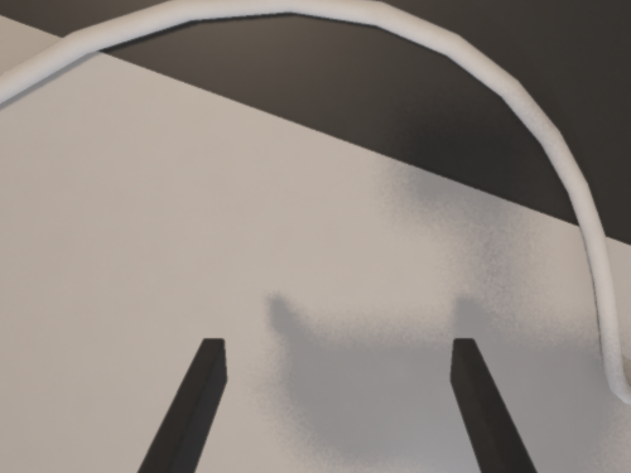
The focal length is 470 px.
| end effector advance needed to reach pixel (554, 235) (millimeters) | 41 |
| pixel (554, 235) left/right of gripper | right |
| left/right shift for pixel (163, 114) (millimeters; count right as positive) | -50 |
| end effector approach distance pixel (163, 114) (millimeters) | 39 |
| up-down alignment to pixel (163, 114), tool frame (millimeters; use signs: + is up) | 55 |
